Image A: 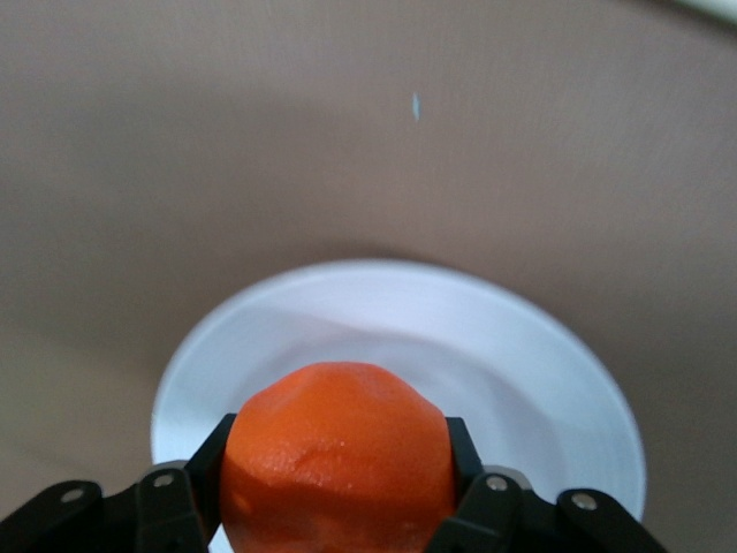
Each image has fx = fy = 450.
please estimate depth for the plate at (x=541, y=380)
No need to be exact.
approximately 18 cm
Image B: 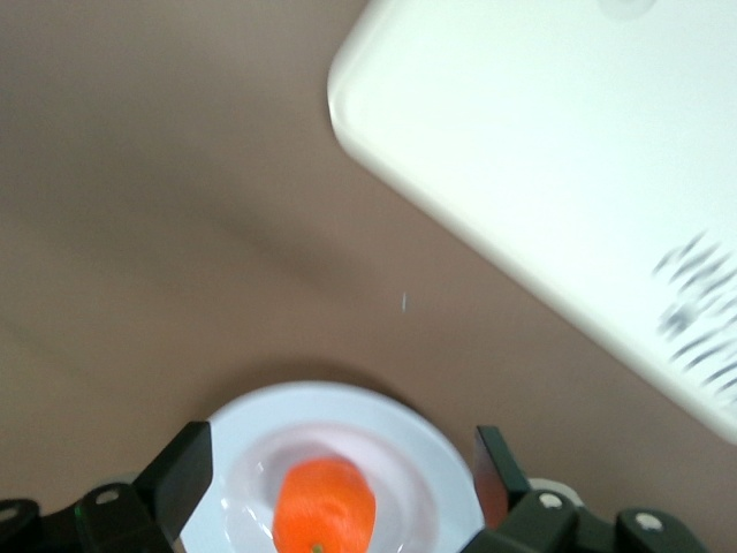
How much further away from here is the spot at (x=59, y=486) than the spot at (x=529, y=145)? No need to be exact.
approximately 9 cm
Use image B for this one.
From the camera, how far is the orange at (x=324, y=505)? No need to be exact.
approximately 28 cm
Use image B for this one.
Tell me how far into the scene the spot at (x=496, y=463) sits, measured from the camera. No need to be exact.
approximately 12 cm
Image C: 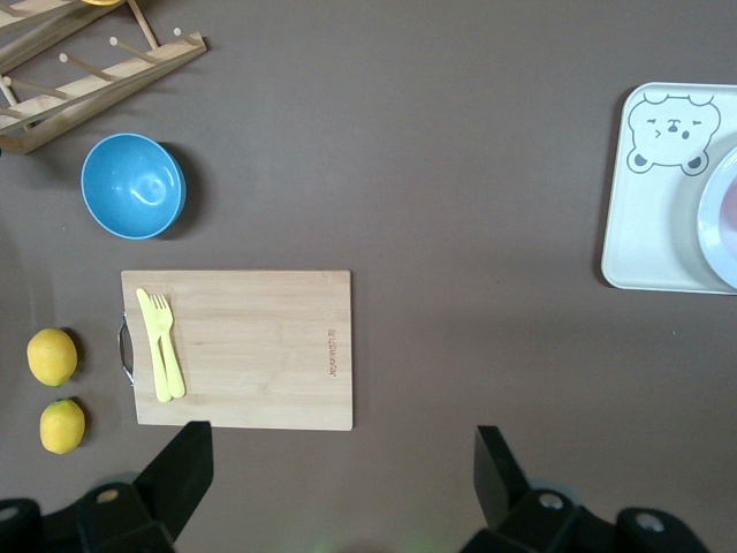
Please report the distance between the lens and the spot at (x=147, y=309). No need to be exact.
approximately 64 cm
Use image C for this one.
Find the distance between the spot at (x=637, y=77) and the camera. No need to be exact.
approximately 57 cm
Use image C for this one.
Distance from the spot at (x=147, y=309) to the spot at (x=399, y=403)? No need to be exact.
approximately 39 cm
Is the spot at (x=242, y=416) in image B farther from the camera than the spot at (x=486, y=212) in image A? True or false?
true
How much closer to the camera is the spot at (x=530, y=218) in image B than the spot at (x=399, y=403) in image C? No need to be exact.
39 cm
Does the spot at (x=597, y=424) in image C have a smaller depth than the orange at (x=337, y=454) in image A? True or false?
false
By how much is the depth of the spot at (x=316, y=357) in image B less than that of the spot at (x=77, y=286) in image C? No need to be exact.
34 cm
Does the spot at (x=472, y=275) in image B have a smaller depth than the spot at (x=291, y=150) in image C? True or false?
true
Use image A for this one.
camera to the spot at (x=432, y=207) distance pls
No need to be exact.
approximately 19 cm
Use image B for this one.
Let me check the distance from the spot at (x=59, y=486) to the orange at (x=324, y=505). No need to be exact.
approximately 24 cm
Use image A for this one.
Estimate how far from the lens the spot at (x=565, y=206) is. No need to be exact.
approximately 18 cm
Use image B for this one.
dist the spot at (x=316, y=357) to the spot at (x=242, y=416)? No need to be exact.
approximately 6 cm
